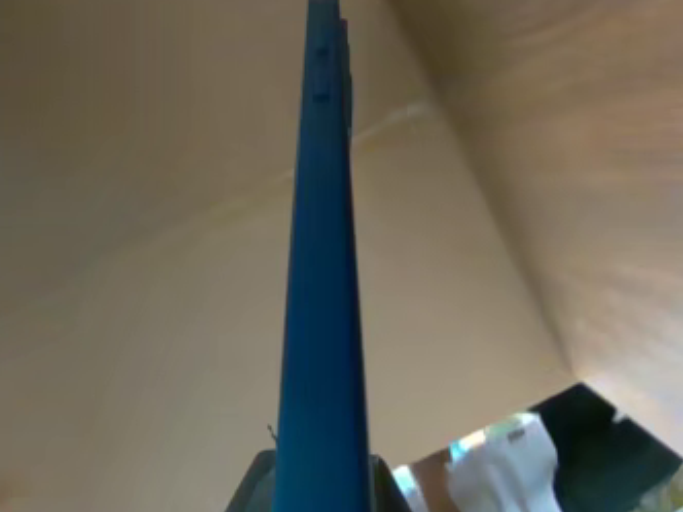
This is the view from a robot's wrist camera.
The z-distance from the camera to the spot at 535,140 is 55.4cm.
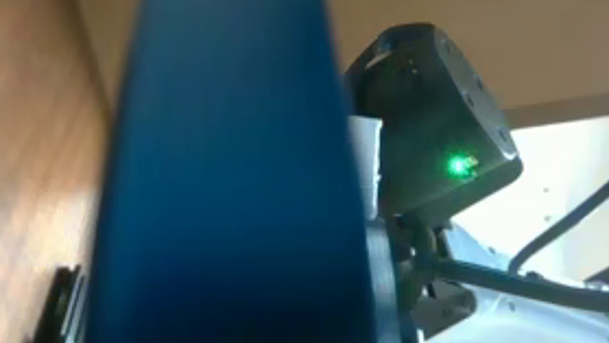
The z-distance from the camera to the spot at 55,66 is 73.8cm.
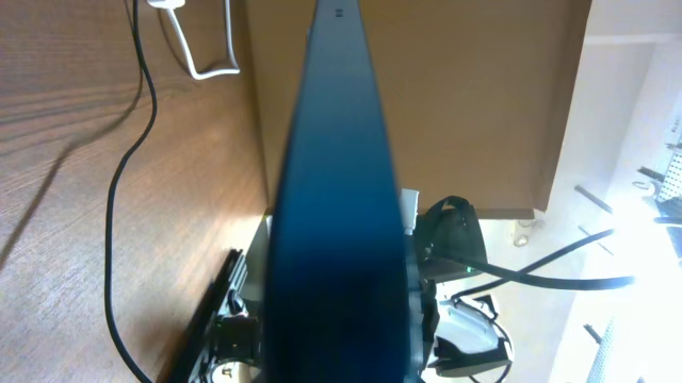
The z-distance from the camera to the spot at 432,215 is 30.1cm.
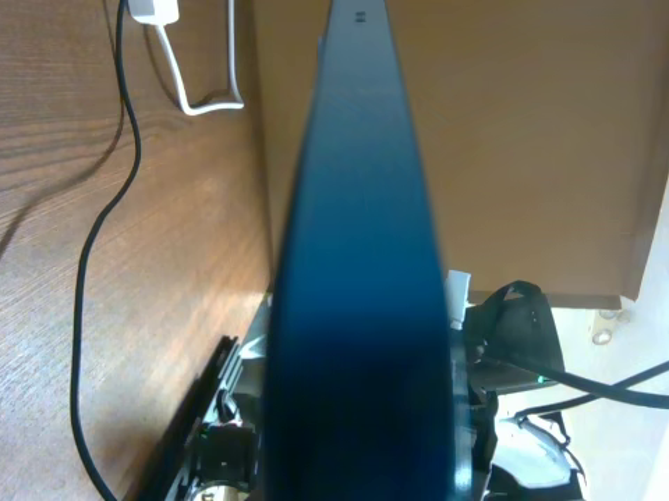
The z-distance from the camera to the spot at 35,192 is 31.4cm.
